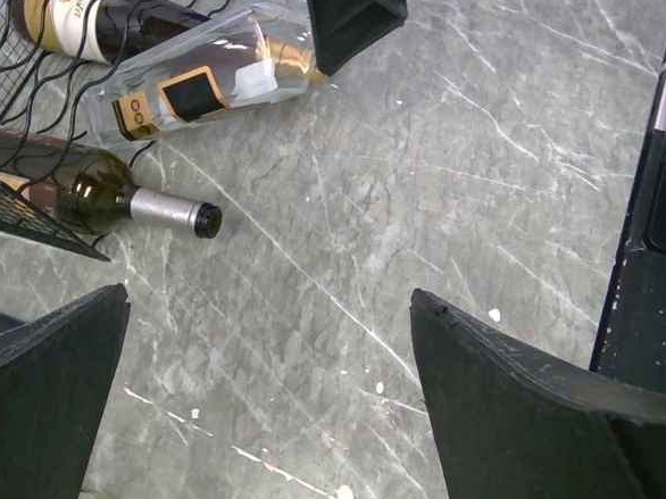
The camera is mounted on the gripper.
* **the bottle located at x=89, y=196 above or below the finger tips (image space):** above
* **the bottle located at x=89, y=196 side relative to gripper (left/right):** left
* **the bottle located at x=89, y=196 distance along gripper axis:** 0.193 metres
